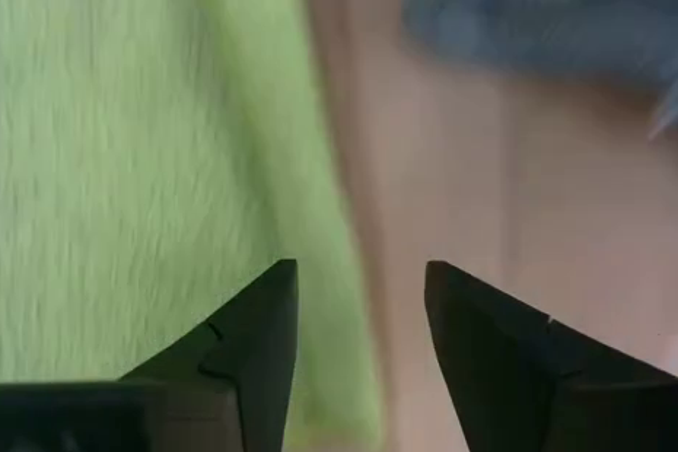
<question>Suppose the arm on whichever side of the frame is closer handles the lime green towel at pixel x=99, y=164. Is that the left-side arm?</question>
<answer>yes</answer>
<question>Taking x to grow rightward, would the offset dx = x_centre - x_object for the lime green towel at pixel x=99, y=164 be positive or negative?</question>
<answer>positive</answer>
